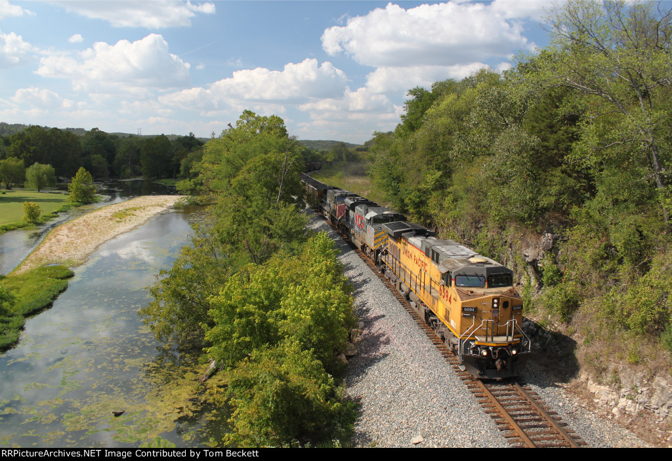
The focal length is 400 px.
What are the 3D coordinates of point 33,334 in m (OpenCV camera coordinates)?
(-17.77, 6.12, 23.52)

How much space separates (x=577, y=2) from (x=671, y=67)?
4.72 meters

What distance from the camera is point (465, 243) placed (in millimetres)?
25891

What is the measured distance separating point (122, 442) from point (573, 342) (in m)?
16.8

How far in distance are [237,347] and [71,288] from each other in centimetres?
2283

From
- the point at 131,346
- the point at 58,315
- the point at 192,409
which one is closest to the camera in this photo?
the point at 192,409

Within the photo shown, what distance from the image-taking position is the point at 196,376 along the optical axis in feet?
61.7

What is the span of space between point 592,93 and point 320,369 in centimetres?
1587

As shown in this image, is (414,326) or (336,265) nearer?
(414,326)

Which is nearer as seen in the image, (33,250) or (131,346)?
(131,346)

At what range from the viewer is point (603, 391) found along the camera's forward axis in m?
12.5

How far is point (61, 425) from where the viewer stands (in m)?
15.3

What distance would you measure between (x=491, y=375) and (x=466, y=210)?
1418 centimetres

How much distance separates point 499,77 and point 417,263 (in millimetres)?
26755

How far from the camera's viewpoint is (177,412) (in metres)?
16.0

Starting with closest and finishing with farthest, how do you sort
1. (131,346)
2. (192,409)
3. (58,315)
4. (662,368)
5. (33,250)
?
(662,368)
(192,409)
(131,346)
(58,315)
(33,250)

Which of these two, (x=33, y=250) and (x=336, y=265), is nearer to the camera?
(x=336, y=265)

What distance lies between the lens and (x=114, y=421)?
1545 centimetres

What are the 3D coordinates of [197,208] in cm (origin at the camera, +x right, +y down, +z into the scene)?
(-2566, -414, 7444)

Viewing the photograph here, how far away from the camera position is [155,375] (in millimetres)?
18875

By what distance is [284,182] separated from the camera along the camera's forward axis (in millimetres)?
37531

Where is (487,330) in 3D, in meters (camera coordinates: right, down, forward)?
(4.97, 3.30, 13.16)

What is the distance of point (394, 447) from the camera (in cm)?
1060
